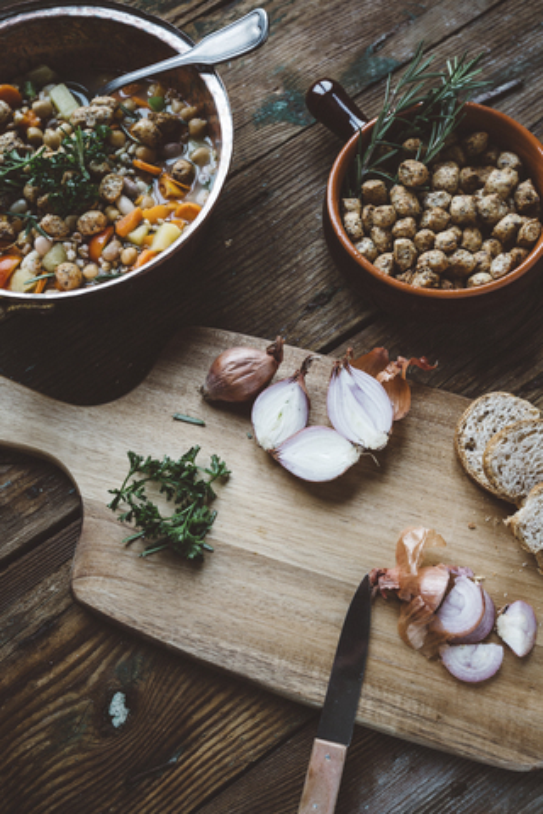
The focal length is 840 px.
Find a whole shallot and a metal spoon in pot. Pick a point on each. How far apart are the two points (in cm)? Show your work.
Whole shallot: pixel (241, 372), depth ≈ 51.7 cm
Metal spoon in pot: pixel (207, 50), depth ≈ 49.6 cm
Gap across the image ≈ 19.0 cm
Depth gap = 51.7 - 49.6 = 2.1 cm
Distance = sqrt(gap across the image^2 + depth gap^2) = sqrt(19.0^2 + 2.1^2) = 19.1 cm
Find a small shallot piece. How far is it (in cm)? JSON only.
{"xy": [358, 406], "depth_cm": 51.8}
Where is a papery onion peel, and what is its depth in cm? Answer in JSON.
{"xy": [392, 375], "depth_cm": 52.1}
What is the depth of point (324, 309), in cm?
55.7
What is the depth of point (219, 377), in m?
0.518
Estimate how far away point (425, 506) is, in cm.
52.3
